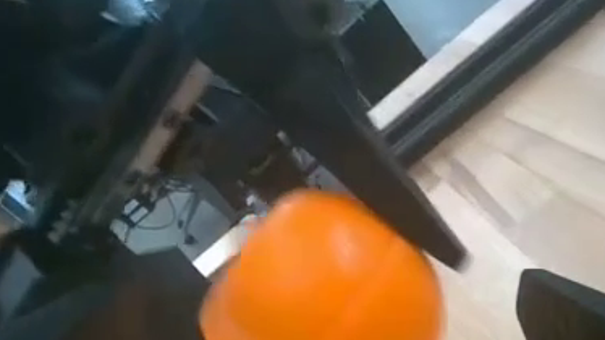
### Between pixel x=413, y=339 and pixel x=194, y=287, which is at greater depth?
pixel x=194, y=287

### Measure the straight-line distance from pixel x=484, y=106 to the orange fruit seen at x=325, y=308. (Unit: m)
0.441 metres

### How far from the camera would you say pixel x=492, y=162 is? (Unit: m)
0.430 metres

### Which is the far one, the orange fruit seen at x=325, y=308 or pixel x=144, y=162?
pixel x=144, y=162

### Is pixel x=306, y=289 more distant from the camera than 0.24 metres?
no

